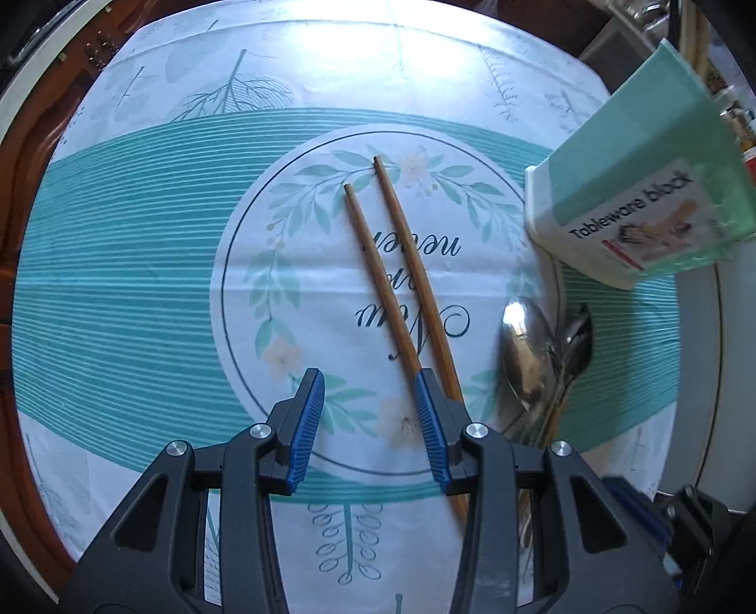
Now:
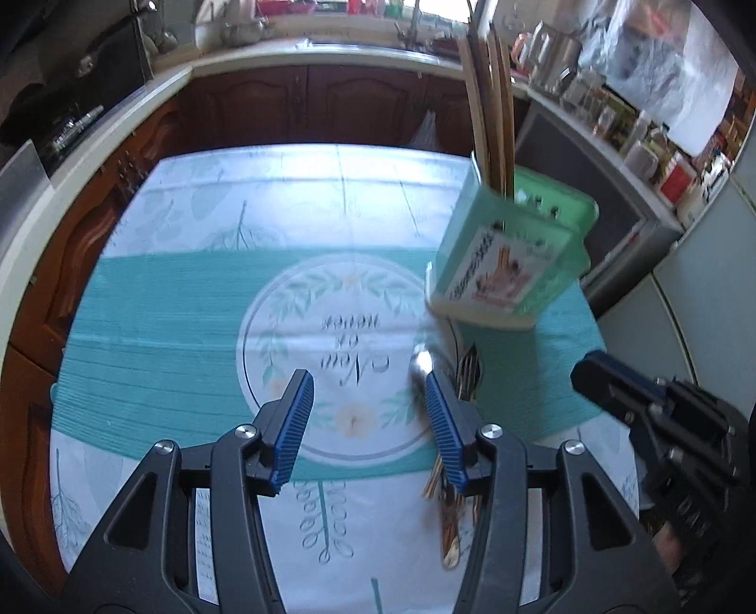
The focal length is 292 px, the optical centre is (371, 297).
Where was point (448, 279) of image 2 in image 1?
[579, 209]
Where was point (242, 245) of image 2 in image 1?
[231, 106]
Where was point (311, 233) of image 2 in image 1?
[348, 88]
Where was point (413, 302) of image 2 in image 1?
[509, 221]
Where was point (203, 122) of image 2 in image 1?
out of view
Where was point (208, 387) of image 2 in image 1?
[170, 356]
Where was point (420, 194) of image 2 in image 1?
[507, 67]
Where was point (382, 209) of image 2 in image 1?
[458, 72]
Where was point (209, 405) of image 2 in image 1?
[174, 386]
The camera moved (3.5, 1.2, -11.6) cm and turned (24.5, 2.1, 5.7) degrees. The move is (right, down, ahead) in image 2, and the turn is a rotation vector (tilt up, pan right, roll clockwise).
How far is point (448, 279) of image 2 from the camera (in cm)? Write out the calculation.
In image 1: (579, 209)
Lens distortion: too large to triangulate
Depth ≈ 24.7 cm
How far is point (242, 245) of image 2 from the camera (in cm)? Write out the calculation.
In image 1: (231, 106)
Lens distortion: too large to triangulate
Depth ≈ 29.7 cm
